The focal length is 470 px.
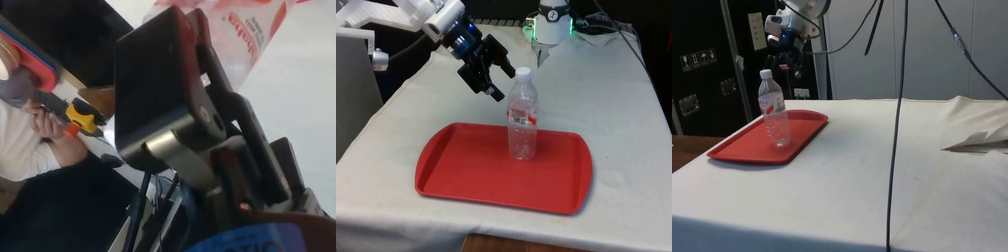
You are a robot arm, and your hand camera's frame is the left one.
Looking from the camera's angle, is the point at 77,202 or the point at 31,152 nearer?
the point at 31,152

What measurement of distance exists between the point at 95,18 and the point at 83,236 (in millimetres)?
1481

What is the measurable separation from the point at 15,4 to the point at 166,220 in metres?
0.877

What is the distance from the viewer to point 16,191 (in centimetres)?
314.2

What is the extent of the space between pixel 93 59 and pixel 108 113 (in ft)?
1.688

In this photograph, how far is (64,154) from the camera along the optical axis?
1893 mm

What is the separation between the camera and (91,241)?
2.664 metres

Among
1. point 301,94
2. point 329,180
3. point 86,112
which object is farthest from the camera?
point 86,112

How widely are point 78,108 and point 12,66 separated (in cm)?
22.0

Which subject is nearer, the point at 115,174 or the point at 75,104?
the point at 75,104

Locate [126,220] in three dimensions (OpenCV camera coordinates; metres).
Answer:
(-0.125, 0.283, 1.407)

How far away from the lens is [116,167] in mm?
1850

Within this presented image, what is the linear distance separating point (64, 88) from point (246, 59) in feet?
3.827

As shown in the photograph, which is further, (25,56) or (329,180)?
(25,56)

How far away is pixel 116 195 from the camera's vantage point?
2.468 meters

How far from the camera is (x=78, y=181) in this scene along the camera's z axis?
264.5 centimetres

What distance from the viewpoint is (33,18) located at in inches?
64.81

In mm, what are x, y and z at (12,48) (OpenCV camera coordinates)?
(-384, -190, 1194)

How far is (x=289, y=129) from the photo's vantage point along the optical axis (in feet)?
2.182

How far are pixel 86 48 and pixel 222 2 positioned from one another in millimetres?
1499

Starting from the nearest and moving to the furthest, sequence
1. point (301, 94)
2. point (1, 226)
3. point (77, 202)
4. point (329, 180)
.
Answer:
point (301, 94), point (329, 180), point (77, 202), point (1, 226)

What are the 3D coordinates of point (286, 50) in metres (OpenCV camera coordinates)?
(0.126, -0.080, 0.511)

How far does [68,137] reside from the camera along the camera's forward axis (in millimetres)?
1807
